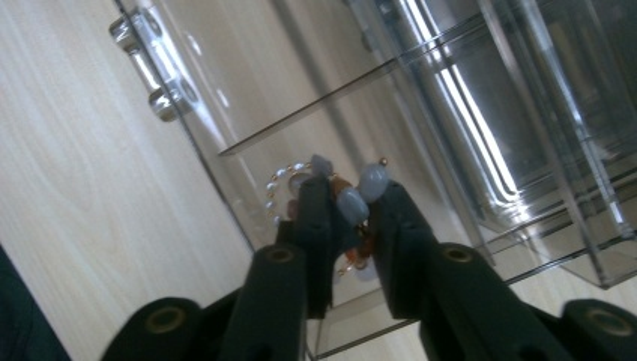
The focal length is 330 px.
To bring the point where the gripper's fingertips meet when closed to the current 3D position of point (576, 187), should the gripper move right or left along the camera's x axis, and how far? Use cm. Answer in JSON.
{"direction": "right", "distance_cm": 6.0}

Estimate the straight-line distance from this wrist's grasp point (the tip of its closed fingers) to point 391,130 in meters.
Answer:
0.089

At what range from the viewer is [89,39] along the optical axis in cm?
18.7

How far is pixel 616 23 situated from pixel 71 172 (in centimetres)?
32.0

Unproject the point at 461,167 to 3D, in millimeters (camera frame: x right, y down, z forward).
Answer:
(83, -7, 188)

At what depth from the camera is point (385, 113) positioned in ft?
0.611

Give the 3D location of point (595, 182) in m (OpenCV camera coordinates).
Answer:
(0.074, 0.001, 0.086)

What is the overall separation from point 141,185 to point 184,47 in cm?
8.5

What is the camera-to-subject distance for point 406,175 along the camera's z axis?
0.624 feet

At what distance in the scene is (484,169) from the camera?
18.8 cm

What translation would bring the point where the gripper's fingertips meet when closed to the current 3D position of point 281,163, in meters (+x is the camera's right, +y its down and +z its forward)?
(-0.030, -0.017, 0.080)

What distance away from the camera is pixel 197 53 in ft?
0.608

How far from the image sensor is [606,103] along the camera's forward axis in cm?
18.0

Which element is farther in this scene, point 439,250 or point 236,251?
point 236,251

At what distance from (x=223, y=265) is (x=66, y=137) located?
0.397ft

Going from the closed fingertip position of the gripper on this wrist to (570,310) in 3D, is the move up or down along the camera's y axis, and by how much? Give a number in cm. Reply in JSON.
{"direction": "down", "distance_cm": 1.6}

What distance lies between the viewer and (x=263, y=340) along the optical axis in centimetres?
5.0

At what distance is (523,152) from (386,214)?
146 mm

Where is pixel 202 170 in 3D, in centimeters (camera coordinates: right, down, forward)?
(-6.9, -0.6, 19.3)

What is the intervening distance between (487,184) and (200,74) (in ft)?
0.582

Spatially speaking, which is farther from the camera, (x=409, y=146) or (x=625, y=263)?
(x=409, y=146)

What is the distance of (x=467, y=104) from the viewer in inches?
7.24

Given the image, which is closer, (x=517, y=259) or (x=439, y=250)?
(x=439, y=250)

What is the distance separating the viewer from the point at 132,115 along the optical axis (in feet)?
0.627

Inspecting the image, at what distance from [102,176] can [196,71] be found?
0.086 metres
